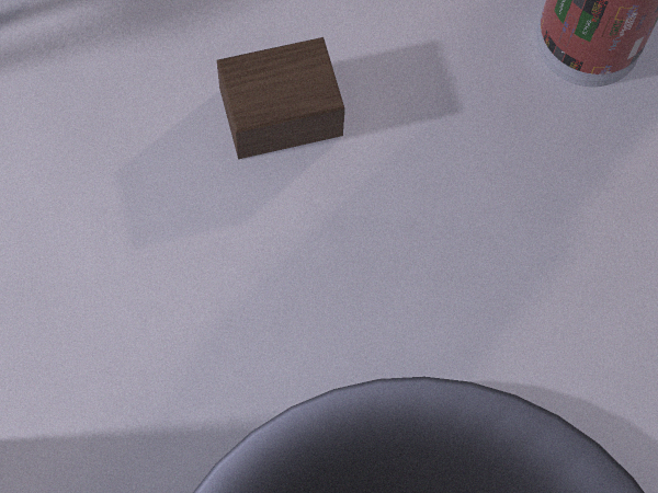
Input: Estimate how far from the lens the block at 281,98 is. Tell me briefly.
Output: 70.1 cm, roughly.
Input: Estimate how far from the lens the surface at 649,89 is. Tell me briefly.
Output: 74.8 cm, roughly.
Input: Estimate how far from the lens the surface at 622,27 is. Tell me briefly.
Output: 68.8 cm, roughly.
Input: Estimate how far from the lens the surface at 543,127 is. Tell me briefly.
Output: 73.7 cm, roughly.
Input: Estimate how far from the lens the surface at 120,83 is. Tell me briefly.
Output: 74.1 cm, roughly.
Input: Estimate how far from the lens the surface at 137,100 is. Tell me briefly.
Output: 73.7 cm, roughly.
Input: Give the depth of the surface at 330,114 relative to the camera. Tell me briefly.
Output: 70.2 cm.
